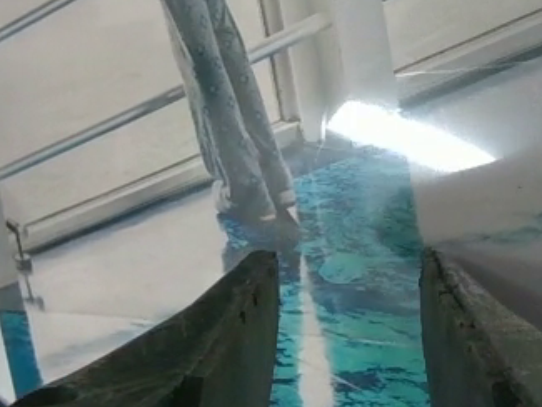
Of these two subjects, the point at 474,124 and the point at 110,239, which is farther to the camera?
the point at 110,239

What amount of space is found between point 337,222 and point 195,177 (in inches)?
1.88

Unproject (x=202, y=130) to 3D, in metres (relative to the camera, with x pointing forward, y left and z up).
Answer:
(0.189, 0.017, 0.019)

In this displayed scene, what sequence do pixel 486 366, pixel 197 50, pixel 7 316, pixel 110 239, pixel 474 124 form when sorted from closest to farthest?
pixel 486 366 → pixel 474 124 → pixel 197 50 → pixel 110 239 → pixel 7 316

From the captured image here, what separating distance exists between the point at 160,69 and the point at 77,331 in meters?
0.105

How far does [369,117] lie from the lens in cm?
15.0

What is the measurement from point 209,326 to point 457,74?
6.7cm

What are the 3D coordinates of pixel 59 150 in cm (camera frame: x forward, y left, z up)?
(24.0, 6.7, 1.7)

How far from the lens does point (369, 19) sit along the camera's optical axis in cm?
14.4

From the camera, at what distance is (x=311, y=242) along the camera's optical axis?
17.2 cm

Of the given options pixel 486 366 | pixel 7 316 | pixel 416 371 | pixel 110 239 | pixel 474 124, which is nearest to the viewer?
pixel 486 366

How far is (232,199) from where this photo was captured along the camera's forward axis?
0.188 m

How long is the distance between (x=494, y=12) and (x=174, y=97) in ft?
0.316

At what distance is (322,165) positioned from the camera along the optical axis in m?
0.163

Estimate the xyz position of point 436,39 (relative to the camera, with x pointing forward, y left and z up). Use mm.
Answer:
(133, -31, 31)

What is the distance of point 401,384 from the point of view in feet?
0.534

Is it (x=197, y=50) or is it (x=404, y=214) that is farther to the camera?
(x=197, y=50)

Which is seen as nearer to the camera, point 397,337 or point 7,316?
point 397,337

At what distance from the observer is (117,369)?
8.8 cm

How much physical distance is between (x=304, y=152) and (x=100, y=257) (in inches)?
3.79

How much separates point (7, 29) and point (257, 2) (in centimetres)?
11.7

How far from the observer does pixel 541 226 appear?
0.424ft

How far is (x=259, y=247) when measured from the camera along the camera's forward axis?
18.5cm
